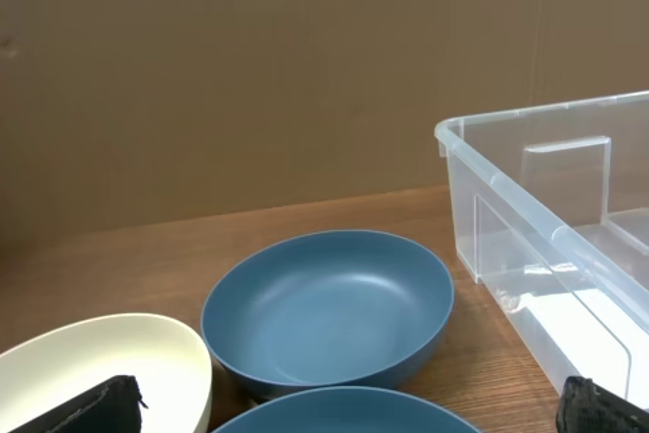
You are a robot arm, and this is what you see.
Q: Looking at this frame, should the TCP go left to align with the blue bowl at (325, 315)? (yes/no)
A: Yes
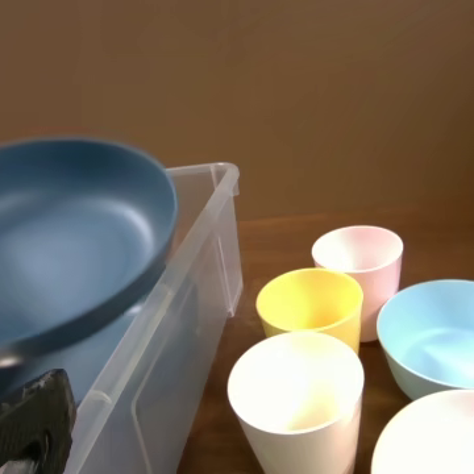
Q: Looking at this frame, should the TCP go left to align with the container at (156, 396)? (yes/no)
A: Yes
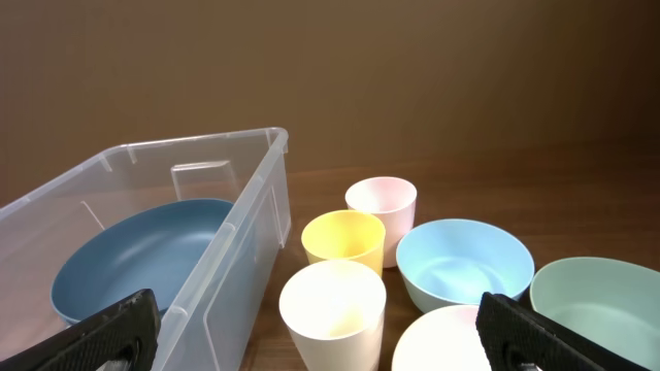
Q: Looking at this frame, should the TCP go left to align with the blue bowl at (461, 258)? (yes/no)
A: No
